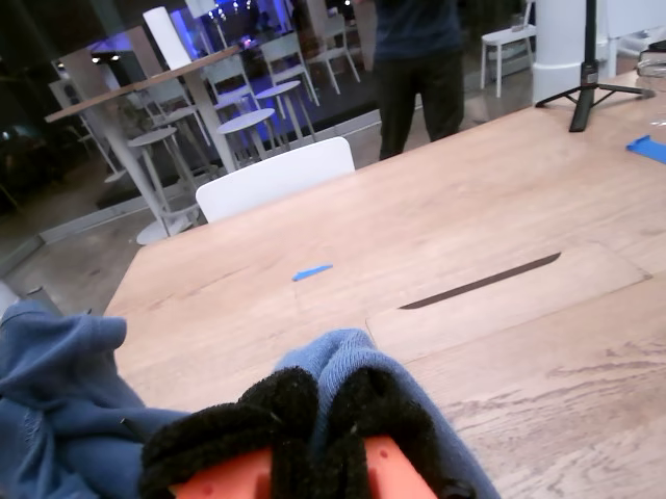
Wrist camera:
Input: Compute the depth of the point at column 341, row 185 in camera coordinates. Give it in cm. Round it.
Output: 88 cm
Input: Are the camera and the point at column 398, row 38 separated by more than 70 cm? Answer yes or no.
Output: yes
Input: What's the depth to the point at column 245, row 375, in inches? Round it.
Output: 18 in
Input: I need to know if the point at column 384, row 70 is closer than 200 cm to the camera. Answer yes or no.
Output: yes
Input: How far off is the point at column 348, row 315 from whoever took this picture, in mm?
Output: 496 mm
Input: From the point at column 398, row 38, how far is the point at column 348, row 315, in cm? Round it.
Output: 134 cm
